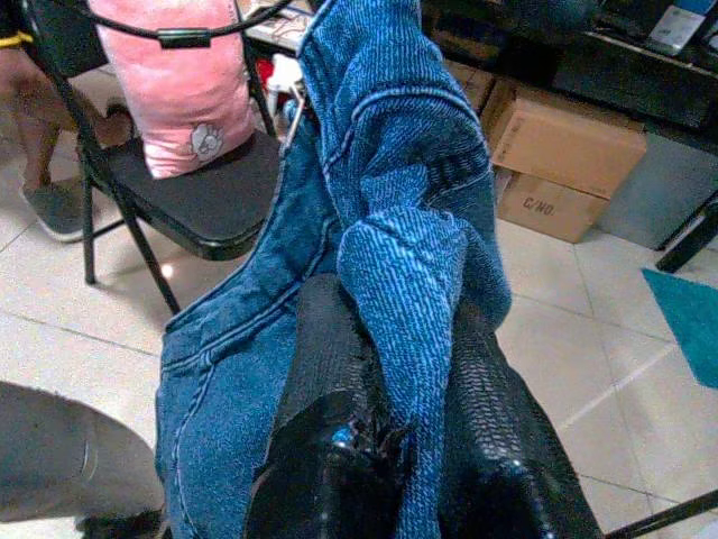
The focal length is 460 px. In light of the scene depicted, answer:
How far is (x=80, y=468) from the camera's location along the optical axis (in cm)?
33.5

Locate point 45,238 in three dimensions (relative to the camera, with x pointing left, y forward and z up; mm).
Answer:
(795, 1143, 68)

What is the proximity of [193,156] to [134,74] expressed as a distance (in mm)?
174

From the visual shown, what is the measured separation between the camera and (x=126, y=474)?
1.268 feet

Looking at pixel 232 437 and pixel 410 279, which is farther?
pixel 232 437

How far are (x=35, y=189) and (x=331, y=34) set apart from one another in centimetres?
137.4

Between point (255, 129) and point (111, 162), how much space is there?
12.43 inches

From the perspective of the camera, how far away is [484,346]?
0.07m

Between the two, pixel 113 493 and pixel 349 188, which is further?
pixel 113 493

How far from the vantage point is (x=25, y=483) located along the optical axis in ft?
0.97

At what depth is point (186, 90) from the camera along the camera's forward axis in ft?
2.68

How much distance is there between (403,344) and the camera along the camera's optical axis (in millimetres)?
62

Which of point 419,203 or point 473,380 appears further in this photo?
point 419,203

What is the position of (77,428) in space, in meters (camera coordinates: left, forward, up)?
(0.212, 0.340, -0.122)

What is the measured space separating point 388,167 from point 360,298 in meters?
0.04

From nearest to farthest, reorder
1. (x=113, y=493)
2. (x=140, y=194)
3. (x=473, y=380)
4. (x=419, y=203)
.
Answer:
1. (x=473, y=380)
2. (x=419, y=203)
3. (x=113, y=493)
4. (x=140, y=194)

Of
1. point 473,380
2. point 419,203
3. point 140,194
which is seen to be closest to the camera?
point 473,380

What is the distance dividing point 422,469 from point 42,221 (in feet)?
4.37

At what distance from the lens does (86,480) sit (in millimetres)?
343

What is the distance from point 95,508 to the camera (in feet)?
1.23

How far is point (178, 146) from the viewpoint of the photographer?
86.9cm

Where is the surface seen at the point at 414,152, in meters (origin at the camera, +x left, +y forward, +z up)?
(-0.011, 0.093, 0.023)

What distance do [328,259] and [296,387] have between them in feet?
0.22
